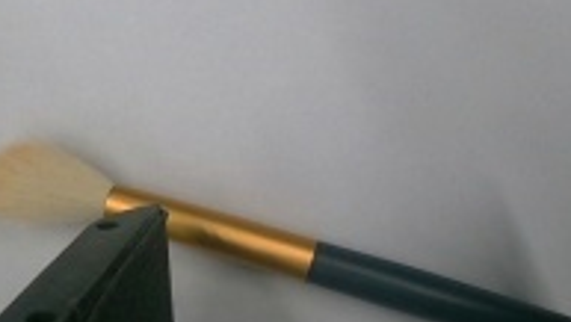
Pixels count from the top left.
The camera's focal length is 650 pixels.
Input: Is the spot at pixel (x=84, y=4) less than 20 cm away from where the picture was taken?
Output: Yes
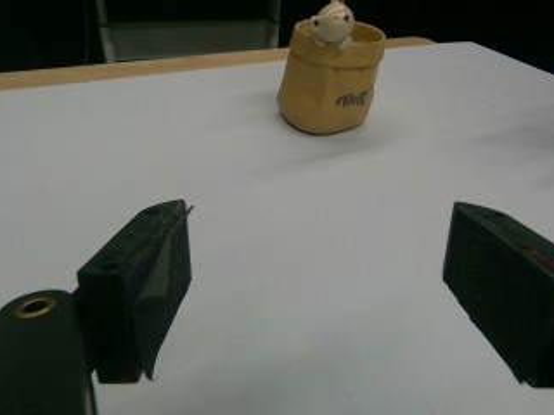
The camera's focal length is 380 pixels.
Input: Is the pouch at (x=331, y=82) less than 50 cm away from where the picture was taken?
Output: Yes
